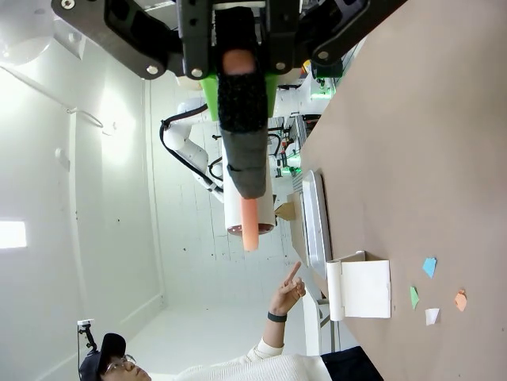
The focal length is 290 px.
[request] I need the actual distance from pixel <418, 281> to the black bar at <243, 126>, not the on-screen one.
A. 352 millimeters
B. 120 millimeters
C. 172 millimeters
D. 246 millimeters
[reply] A
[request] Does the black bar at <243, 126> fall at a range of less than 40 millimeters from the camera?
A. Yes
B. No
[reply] B
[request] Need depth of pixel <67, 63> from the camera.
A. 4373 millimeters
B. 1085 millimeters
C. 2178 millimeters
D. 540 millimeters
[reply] C
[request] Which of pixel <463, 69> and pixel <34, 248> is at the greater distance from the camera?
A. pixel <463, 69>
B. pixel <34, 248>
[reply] B
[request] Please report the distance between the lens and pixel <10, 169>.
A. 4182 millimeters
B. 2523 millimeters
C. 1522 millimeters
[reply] C
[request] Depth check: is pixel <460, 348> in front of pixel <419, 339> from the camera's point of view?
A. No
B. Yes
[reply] B
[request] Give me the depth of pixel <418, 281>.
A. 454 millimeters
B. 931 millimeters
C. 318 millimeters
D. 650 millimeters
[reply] C
